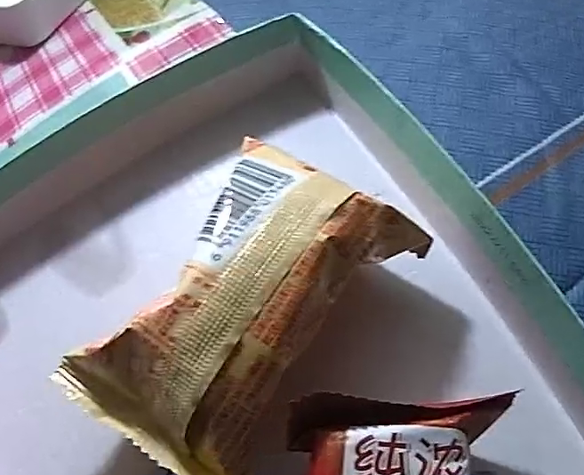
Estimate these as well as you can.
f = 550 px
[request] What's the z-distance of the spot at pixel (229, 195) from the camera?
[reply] 14.5 cm
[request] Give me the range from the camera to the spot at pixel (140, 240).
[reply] 18.8 cm
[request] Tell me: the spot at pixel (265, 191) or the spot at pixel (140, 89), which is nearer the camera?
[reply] The spot at pixel (265, 191)
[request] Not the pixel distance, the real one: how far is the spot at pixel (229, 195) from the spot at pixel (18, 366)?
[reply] 10.0 cm
